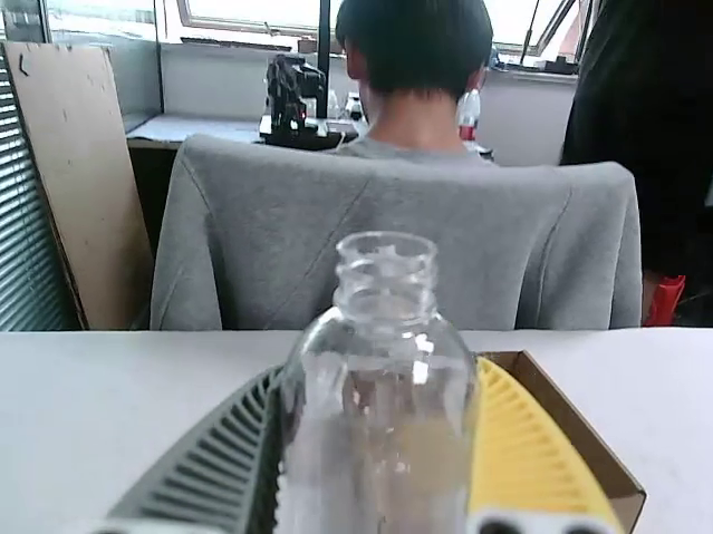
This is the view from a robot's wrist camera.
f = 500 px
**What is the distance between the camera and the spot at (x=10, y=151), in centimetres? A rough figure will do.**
The spot at (x=10, y=151) sits about 86 centimetres away.

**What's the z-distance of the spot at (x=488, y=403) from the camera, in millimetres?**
I'd estimate 106 millimetres.

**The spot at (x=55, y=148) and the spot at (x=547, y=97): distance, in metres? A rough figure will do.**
Straight line: 2.00 metres.

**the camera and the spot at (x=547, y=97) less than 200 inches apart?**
Yes

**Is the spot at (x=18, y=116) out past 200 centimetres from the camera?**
No

